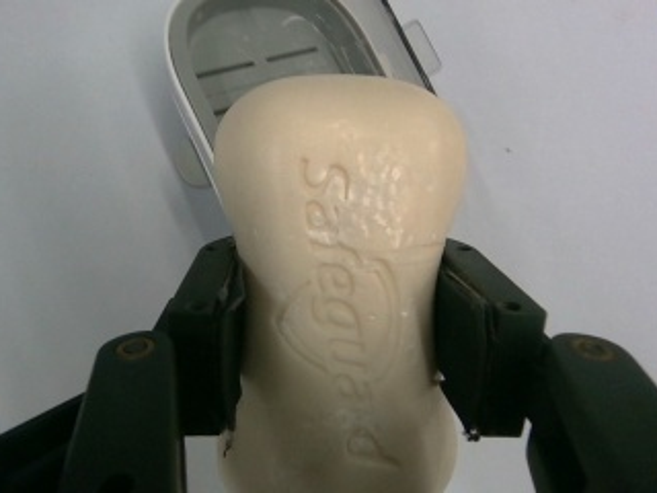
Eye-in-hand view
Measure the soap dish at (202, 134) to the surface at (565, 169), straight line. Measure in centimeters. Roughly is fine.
It's about 19 cm.
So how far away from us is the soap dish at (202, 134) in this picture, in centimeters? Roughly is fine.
15 cm.
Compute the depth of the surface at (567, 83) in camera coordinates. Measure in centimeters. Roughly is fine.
Estimated at 25 cm.
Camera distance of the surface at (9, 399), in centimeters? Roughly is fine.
Depth: 17 cm.
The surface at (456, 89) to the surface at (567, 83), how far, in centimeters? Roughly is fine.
I'd say 6 cm.
